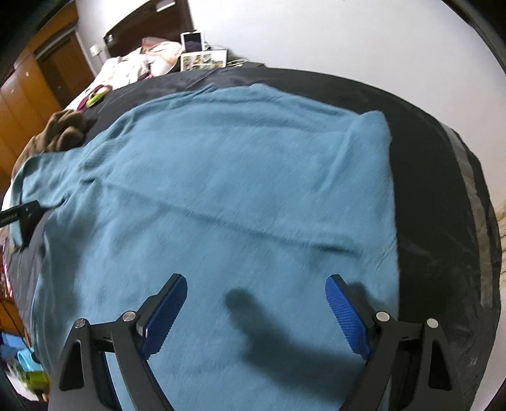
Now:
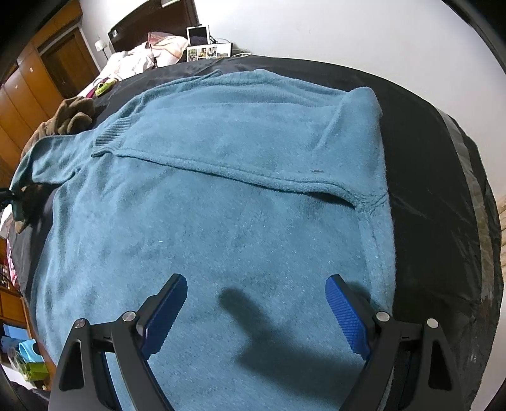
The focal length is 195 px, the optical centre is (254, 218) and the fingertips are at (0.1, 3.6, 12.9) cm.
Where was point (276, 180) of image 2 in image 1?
[278, 231]
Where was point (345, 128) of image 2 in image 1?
[354, 164]
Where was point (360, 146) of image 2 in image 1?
[370, 186]
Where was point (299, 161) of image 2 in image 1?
[303, 206]
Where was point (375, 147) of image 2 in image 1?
[385, 186]
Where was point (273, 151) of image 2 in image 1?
[274, 193]
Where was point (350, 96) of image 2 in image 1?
[360, 123]
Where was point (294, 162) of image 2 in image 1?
[298, 207]
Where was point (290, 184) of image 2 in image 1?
[294, 236]
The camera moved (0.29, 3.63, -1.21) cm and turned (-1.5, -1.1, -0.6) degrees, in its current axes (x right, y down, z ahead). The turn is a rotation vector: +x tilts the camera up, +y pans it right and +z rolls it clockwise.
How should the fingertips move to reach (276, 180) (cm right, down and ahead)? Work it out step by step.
Same point in image 1: (278, 231)
Lens distortion: small
Corrected for the turn = (278, 231) rotated by (1.5, 1.1, 0.6) degrees = (282, 226)
Disparity in y = 226 − 180 = 46 px
Pixels from centre = 226 − 218 = 8 px
Depth = (focal length × move down − pixels from centre × move ahead) ÷ disparity = (195 × 3.63 − 8 × (-1.21)) ÷ 46 = (707.85 − (-9.68)) ÷ 46 = 717.53 ÷ 46 = 15.6 cm
Right of the camera = (x − centre x) × depth ÷ focal length = (276 − 254) × 15.6 ÷ 195 = 1.8 cm
Down from the camera = (y − centre y) × depth ÷ focal length = (180 − 218) × 15.6 ÷ 195 = -3.0 cm
From the fingertips = (right, down, depth) − fingertips = (1.8, -3.0, 15.6) − (0.1, 3.6, 12.9) = (1.7, -6.6, 2.7) cm
If I closed now, would that point be between the fingertips? no
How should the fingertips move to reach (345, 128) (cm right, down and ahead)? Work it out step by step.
Same point in image 1: (354, 164)
Lens distortion: too large to triangulate
Estimated depth ≈ 15.6 cm
Right of the camera ≈ 8.6 cm
Down from the camera ≈ -8.6 cm
From the fingertips = (right, down, depth) − fingertips = (8.6, -8.6, 15.6) − (0.1, 3.6, 12.9) = (8.5, -12.2, 2.7) cm
If I closed now, would that point be between the fingertips? no
